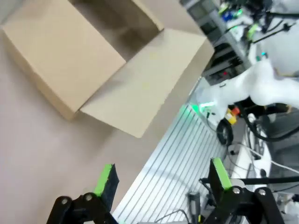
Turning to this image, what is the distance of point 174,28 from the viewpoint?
683mm

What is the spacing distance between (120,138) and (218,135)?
27.11 inches

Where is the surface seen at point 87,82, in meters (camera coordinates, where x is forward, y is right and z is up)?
(0.296, -0.124, 0.071)

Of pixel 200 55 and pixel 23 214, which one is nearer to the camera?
pixel 23 214

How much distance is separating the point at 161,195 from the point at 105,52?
1.797 feet

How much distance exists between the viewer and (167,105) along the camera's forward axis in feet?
1.831

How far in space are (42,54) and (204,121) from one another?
2.598ft

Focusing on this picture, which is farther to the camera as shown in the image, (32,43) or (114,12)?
(114,12)

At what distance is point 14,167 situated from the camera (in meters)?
0.259

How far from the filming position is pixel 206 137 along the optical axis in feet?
2.816

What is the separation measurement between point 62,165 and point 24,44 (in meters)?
0.266

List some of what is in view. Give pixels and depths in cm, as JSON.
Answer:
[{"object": "box", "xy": [70, 52], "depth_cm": 27.9}]

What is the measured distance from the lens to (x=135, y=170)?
43.6 cm

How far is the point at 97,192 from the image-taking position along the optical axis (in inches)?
4.05

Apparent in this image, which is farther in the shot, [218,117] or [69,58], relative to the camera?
[218,117]

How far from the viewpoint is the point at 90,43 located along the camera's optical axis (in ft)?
0.973

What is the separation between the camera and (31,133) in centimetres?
29.8

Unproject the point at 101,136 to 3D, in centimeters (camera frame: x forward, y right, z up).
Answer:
(39.9, -12.7, -3.9)
